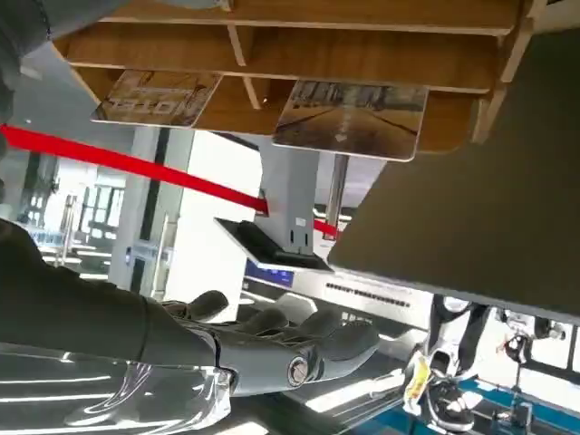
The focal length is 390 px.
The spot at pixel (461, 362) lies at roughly 179.6 centimeters from the camera.
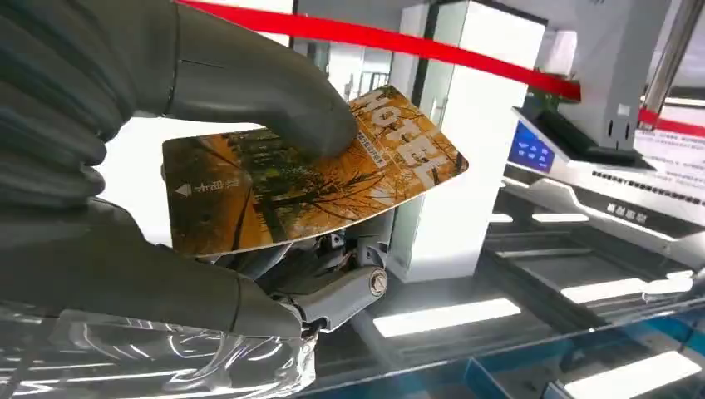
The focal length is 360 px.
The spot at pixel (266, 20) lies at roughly 80.7 centimeters from the camera.
